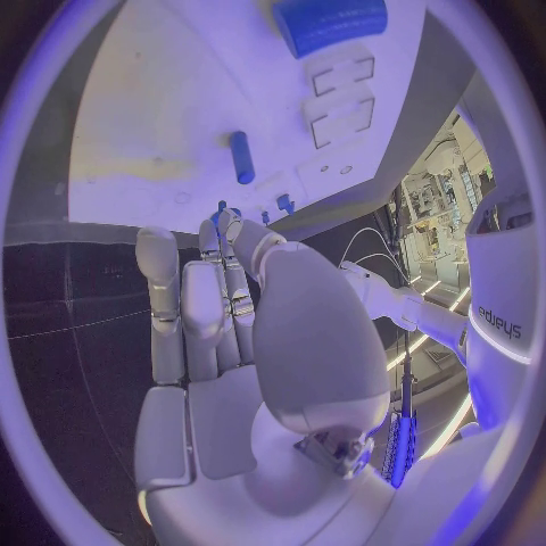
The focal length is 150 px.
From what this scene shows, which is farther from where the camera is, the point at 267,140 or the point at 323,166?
the point at 323,166

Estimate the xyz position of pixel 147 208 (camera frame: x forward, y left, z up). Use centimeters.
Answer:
(17.2, 17.2, 7.3)

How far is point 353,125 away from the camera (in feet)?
0.386

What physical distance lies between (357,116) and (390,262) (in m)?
0.741

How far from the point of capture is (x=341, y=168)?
8.83 inches

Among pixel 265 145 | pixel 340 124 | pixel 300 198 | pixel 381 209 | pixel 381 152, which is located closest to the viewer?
pixel 340 124

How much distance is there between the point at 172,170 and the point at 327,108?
6.49 inches

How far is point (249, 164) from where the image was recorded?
115 mm

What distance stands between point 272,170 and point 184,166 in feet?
0.377

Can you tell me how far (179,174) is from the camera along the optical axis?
147mm

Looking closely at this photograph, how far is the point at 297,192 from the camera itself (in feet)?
0.900

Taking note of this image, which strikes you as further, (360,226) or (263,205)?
(360,226)

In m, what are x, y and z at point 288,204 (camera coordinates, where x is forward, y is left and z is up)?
(0.265, -0.037, 0.099)

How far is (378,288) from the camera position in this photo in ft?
1.170

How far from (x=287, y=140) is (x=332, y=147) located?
0.069m

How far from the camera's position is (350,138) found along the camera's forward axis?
157mm

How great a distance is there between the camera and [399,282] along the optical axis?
60.4cm

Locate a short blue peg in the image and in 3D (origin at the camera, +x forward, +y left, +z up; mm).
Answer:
(240, 158), at (115, 23, 77)
